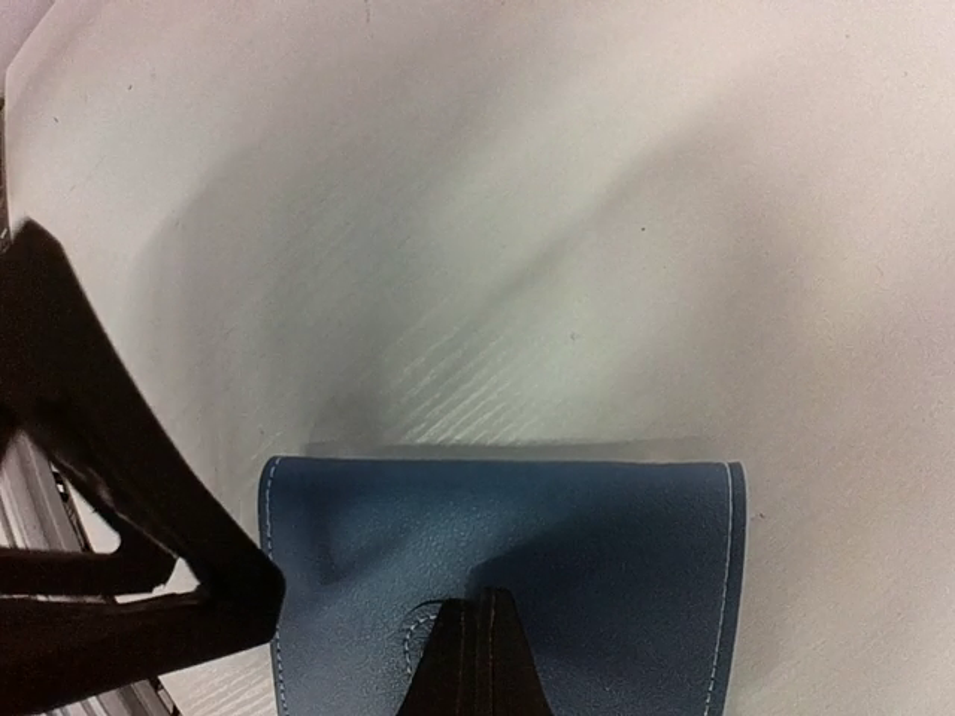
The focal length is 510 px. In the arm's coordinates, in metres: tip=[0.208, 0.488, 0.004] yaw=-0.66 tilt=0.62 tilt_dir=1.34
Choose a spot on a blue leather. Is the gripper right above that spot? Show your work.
Blue leather: at (618, 558)
Where the gripper would land: (481, 597)
Offset right in the picture ≈ 0.030 m
Offset up in the picture ≈ 0.014 m
Picture right, in the arm's axes = (cos(yaw), sin(yaw)) = (cos(-0.66), sin(-0.66)) = (0.790, -0.613)
Picture up, in the arm's axes = (-sin(yaw), cos(yaw)) = (0.613, 0.790)
Move = offset right × picture right + offset up × picture up = 0.030 × (0.790, -0.613) + 0.014 × (0.613, 0.790) = (0.032, -0.007) m
Goal = tip + move = (0.208, 0.488) + (0.032, -0.007) = (0.240, 0.481) m
Length of the move = √(0.032² + (-0.007)²) = 0.033 m
Lined up (within 0.02 m)? 0.033 ≥ 0.02, so no
